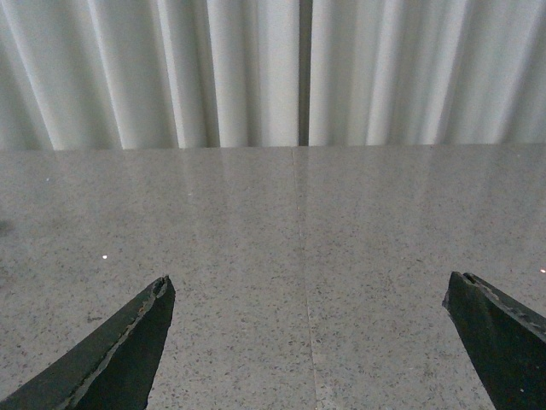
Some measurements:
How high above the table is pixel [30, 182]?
Around 0.000 meters.
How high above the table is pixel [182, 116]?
Around 0.060 meters.
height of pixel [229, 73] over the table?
Around 0.135 meters.
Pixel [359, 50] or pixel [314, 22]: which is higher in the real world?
Pixel [314, 22].
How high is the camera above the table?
Around 0.228 meters.
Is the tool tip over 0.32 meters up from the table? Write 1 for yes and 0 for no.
0.
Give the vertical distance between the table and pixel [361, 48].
Around 0.174 meters.
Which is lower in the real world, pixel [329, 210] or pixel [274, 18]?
Pixel [329, 210].
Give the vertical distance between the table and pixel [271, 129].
Around 0.028 meters.
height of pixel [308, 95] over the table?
Around 0.092 meters.
